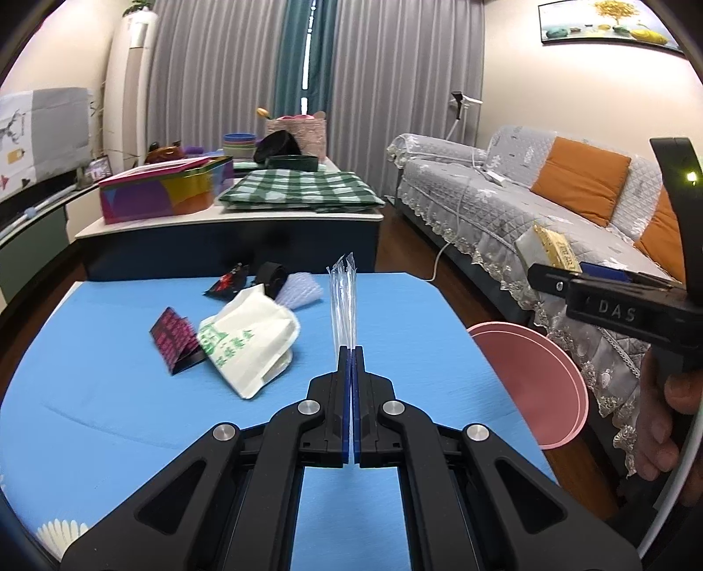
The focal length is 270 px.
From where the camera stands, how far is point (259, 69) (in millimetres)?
1497

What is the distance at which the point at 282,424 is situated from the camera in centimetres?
6.9

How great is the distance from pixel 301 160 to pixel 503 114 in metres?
1.962

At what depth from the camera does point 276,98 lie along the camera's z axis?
5.410 ft

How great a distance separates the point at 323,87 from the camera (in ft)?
5.460

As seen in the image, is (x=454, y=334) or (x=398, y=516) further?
(x=454, y=334)

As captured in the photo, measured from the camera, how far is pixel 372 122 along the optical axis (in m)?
1.903

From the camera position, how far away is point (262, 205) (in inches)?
15.25

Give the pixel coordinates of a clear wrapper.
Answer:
(344,302)

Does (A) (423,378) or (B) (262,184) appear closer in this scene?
(A) (423,378)

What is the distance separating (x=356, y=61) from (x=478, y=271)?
1891 mm

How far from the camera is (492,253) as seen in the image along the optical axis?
33.12 inches

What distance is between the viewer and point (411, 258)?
1244 millimetres

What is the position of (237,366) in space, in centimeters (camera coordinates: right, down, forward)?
(-11.0, 7.6, 23.6)

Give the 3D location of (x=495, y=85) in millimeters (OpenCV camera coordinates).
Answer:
(1220, -1699, 1572)

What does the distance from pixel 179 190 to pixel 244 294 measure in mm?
243

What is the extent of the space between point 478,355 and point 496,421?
9.9 cm

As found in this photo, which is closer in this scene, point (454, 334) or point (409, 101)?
point (454, 334)
